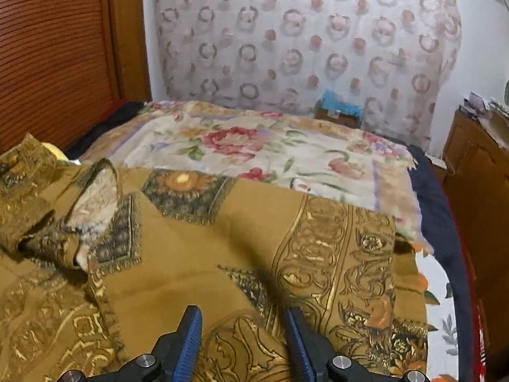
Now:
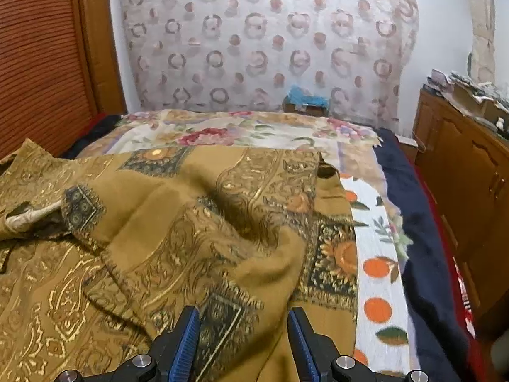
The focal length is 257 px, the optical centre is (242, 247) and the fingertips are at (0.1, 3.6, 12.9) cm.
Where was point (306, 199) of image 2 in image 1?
[389, 303]
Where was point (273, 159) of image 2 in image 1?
[344, 225]
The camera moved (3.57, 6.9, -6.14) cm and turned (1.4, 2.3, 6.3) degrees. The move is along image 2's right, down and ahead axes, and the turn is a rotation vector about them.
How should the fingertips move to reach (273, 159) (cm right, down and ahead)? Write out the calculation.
Same point in image 1: (344, 225)
Lens distortion: small
Without the rotation = (344, 225) rotated by (-1.4, -2.3, -6.3) degrees = (329, 221)
Parallax in y = 221 − 159 = 62 px
Pixels from centre = 221 − 247 = -26 px
Depth = (focal length × move down − pixels from centre × move ahead) ÷ parallax = (257 × 6.9 − (-26) × (-6.14)) ÷ 62 = (1773.3 − 159.64) ÷ 62 = 1613.66 ÷ 62 = 26.0 cm
Right of the camera ≈ 3.4 cm
Down from the camera ≈ -9.3 cm
Offset = (right, down, depth) − fingertips = (3.4, -9.3, 26.0) − (0.1, 3.6, 12.9) = (3.3, -12.9, 13.1) cm
Between the fingers? no
